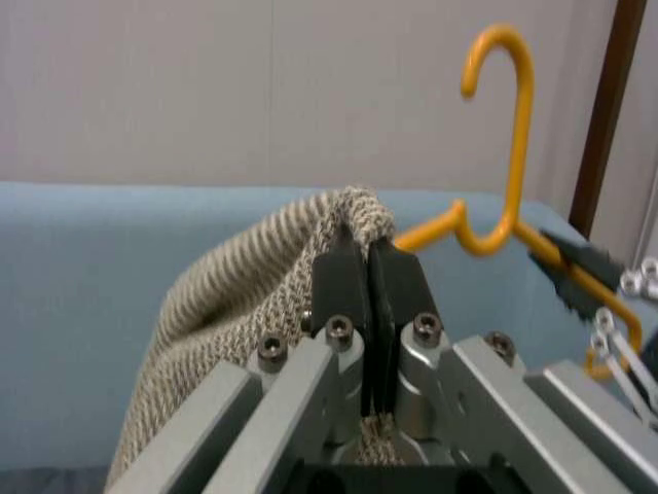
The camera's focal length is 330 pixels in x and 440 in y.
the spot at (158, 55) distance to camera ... 634 mm
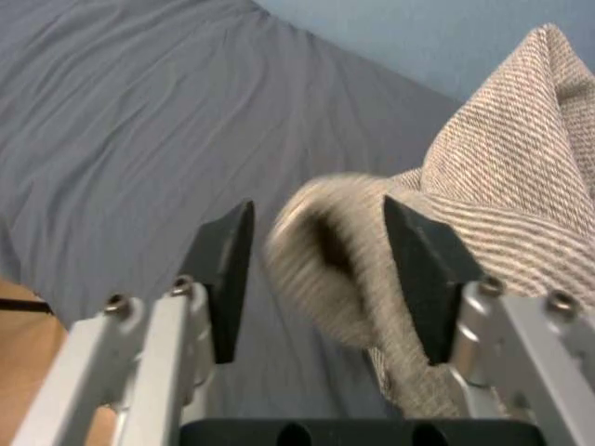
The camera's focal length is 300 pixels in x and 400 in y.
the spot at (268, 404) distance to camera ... 297 mm
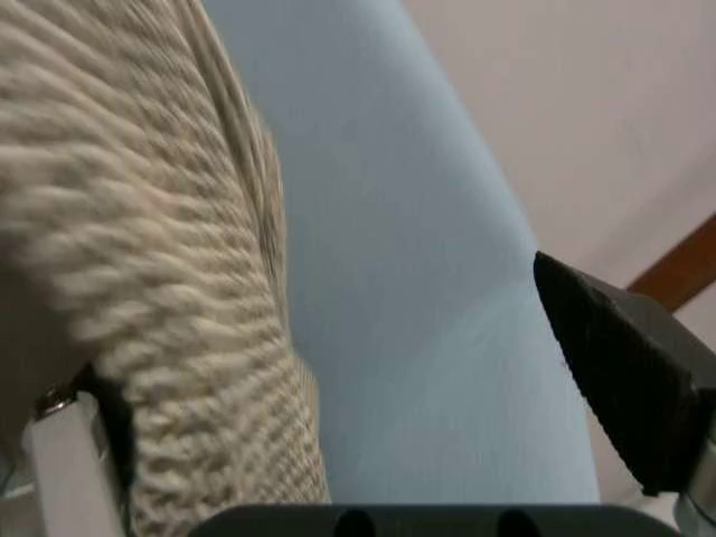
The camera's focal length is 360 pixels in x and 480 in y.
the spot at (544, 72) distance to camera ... 505 mm
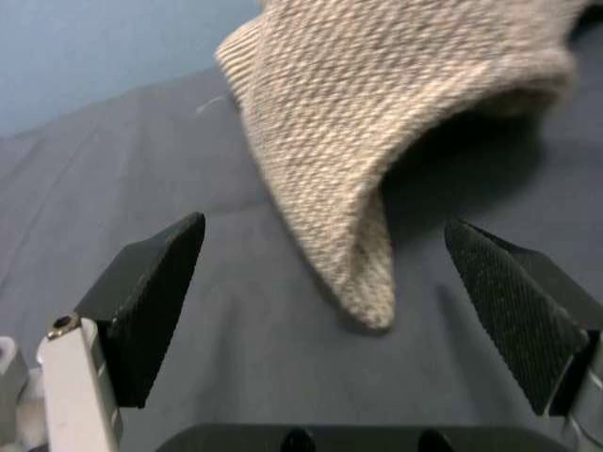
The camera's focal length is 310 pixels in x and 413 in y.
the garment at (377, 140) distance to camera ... 123 mm
